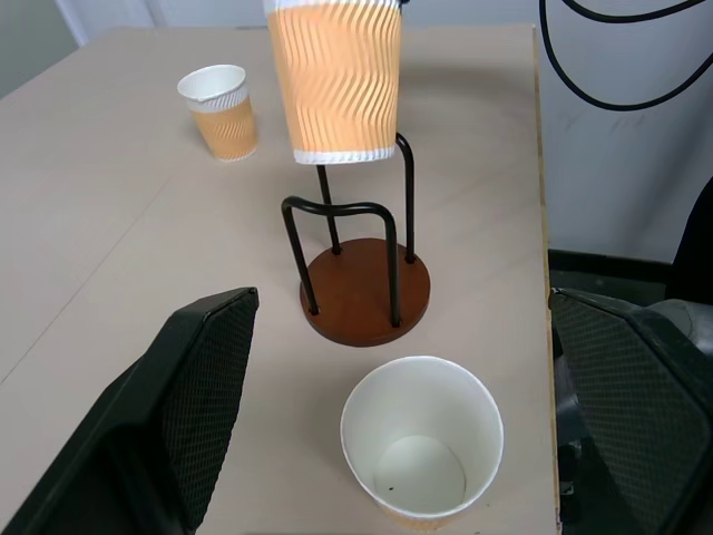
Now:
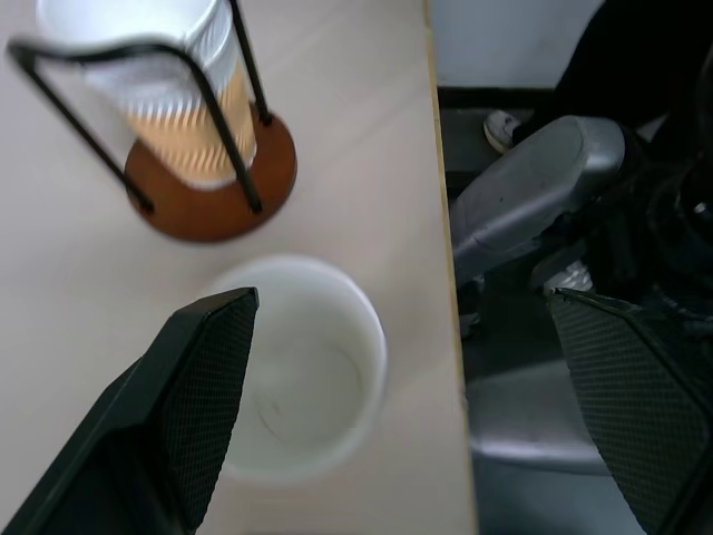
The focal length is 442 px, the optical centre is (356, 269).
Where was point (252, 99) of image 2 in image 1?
[403, 244]
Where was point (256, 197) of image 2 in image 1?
[399, 315]
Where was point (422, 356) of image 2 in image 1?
[523, 473]
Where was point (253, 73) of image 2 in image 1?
[413, 226]
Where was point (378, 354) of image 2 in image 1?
[495, 443]
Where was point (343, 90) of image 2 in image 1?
[472, 246]
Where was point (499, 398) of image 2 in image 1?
out of view
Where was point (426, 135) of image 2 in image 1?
[538, 288]
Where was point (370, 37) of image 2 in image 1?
[497, 209]
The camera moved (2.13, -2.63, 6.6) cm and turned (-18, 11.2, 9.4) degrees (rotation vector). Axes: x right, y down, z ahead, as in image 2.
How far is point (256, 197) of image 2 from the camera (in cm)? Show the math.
In image 1: (399, 315)
Lens distortion: small
Corrected for the turn = (399, 315) rotated by (18, -11.2, -9.4) degrees = (307, 174)
Shift in x = 307 - 256 = 51 px
Pixels from centre = 307 - 356 = -49 px
Depth = (focal length * move right - pixels from centre * move ahead) / shift = (442 * 2.13 - (-49) * 6.6) / 51 = (941.46 - (-323.4)) / 51 = 1264.86 / 51 = 24.8 cm
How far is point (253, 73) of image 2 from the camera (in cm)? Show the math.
In image 1: (413, 226)
Lens distortion: small
Corrected for the turn = (413, 226) rotated by (18, -11.2, -9.4) degrees = (306, 75)
Shift in x = 306 - 253 = 53 px
Pixels from centre = 306 - 356 = -50 px
Depth = (focal length * move right - pixels from centre * move ahead) / shift = (442 * 2.13 - (-50) * 6.6) / 53 = (941.46 - (-330)) / 53 = 1271.46 / 53 = 24.0 cm
